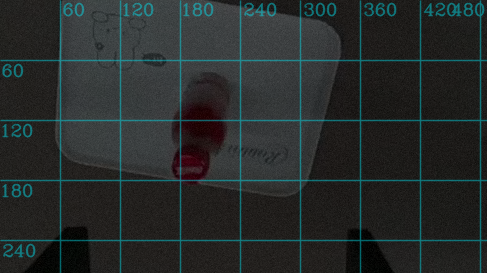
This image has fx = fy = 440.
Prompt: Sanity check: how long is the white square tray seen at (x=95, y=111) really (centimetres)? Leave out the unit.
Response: 31.4

